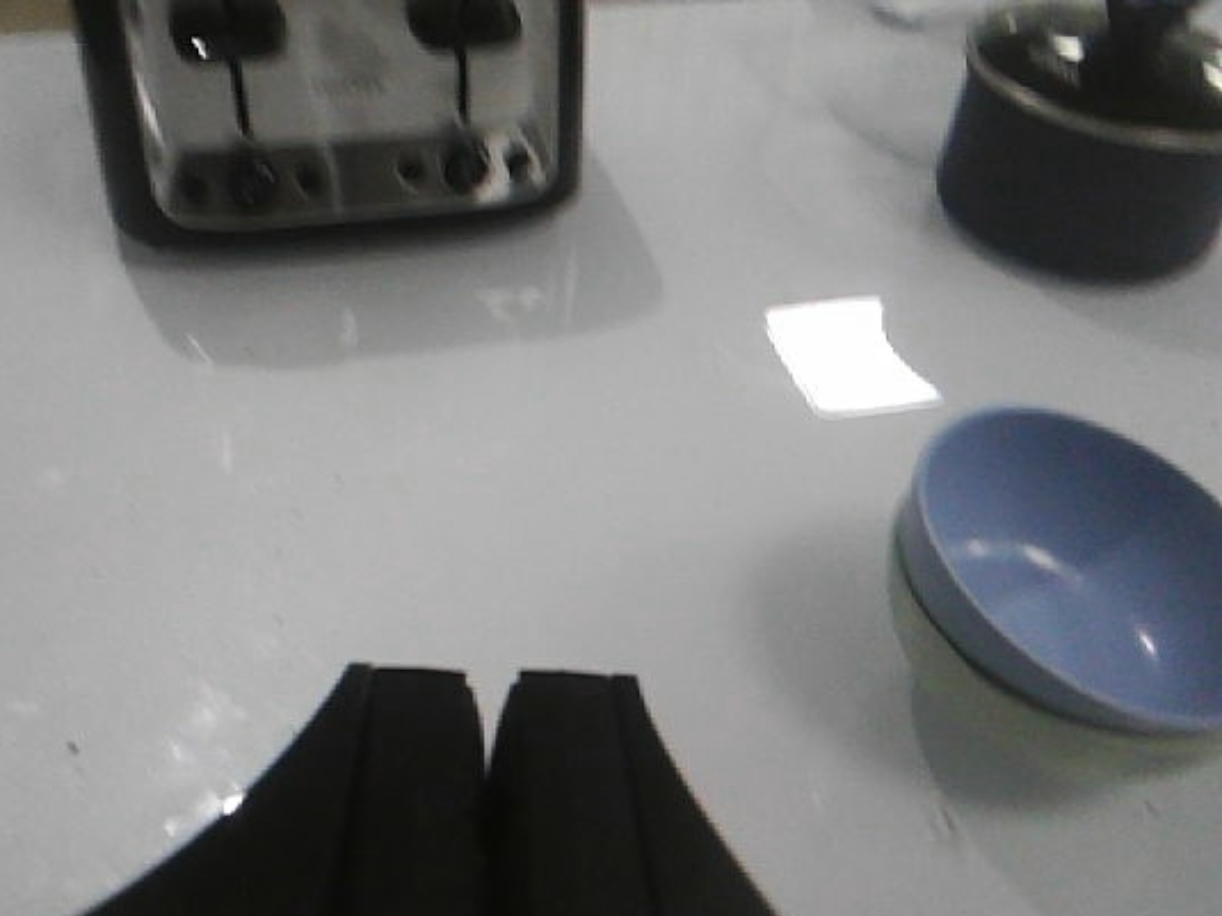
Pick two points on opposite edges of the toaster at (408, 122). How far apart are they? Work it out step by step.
Real size ~ 25.1 cm
Edges: (94, 122), (579, 122)
Size in the image = 579 - 94 = 485 px
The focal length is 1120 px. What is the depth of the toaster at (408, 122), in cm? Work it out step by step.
Depth = focal length * real size / size in the image = 1120 * 25.1 / 485 = 58.0 cm
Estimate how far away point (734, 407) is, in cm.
55.0
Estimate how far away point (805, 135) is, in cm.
74.8
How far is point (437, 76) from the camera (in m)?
0.578
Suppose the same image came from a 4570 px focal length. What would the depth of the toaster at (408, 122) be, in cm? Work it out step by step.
Depth = focal length * real size / size in the image = 4570 * 25.1 / 485 = 236.5 cm
